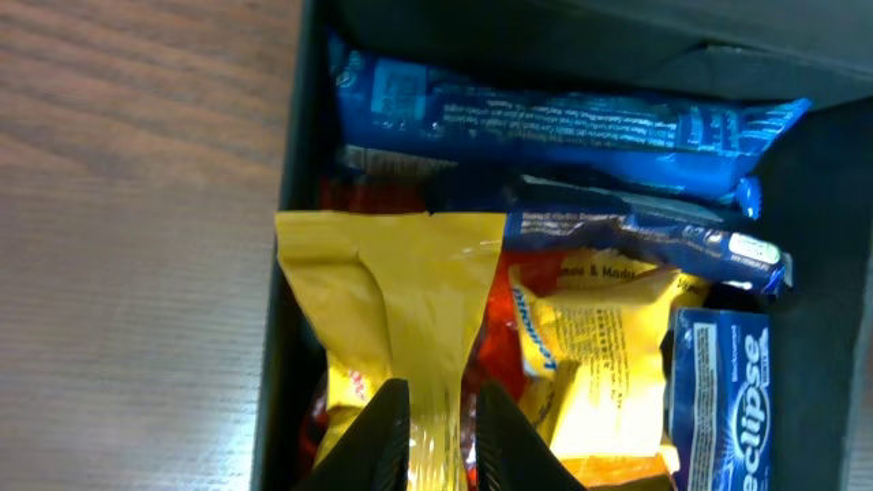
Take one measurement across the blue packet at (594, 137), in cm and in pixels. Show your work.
True size ≈ 15.5 cm
Opposite edges: (337, 103), (758, 160)
Size in the image = sqrt((758 - 337)^2 + (160 - 103)^2) = 425 px
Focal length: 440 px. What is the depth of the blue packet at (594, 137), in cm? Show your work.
Depth = focal length * true size / size in the image = 440 * 15.5 / 425 = 16.0 cm
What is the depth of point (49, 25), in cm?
16.8
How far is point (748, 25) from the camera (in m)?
0.134
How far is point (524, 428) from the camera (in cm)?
7.0
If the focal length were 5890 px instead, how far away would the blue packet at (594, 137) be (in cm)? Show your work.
Depth = focal length * true size / size in the image = 5890 * 15.5 / 425 = 214.8 cm
